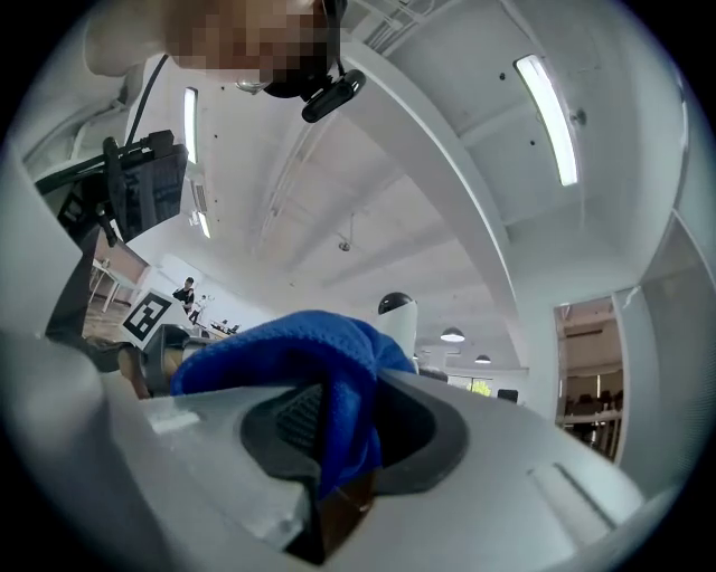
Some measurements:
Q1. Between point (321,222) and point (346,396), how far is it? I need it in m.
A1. approximately 3.42m

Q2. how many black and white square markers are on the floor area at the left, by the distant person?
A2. just one

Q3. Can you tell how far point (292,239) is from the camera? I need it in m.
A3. approximately 3.78m

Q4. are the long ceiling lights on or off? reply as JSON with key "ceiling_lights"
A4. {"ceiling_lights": "on"}

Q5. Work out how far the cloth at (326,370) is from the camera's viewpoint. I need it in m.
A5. approximately 0.08m

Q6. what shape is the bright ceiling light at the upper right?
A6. It's a long, narrow strip.

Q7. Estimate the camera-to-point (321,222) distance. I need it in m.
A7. approximately 3.17m

